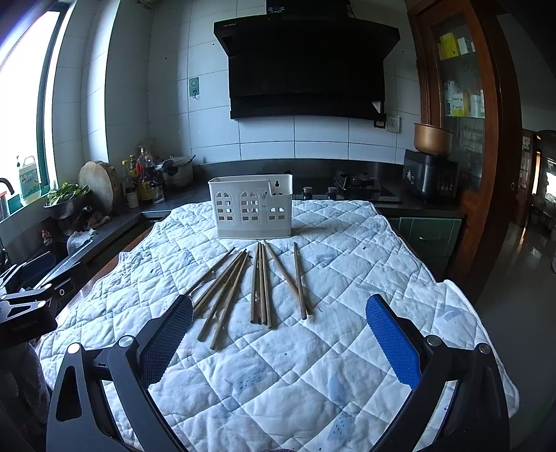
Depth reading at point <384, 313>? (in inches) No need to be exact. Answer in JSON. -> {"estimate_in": 3}
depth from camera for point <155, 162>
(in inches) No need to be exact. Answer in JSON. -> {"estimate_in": 38}
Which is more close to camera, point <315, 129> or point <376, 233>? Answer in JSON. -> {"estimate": "point <376, 233>"}
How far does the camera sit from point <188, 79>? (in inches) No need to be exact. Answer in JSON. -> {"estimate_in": 39}
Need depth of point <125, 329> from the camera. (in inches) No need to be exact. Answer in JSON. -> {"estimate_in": 10}
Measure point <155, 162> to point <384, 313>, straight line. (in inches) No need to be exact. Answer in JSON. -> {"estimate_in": 48}
